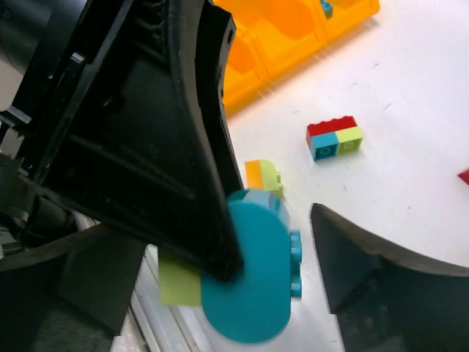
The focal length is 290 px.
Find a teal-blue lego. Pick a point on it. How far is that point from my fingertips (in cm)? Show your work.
Where the fingertips would meet: at (229, 211), depth: about 14.9 cm
Teal-blue lego: at (325, 144), depth: about 37.4 cm
Ahead = object depth - fingertip depth = 37.4 - 14.9 = 22.5 cm
Right of the fingertips: about 11.5 cm
Down from the fingertips: about -5.7 cm
Distance = sqrt(ahead^2 + right^2 + down^2) = sqrt(22.5^2 + 11.5^2 + (-5.7)^2) = 25.9 cm
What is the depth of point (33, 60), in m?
0.10
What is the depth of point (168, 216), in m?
0.11
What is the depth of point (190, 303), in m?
0.12
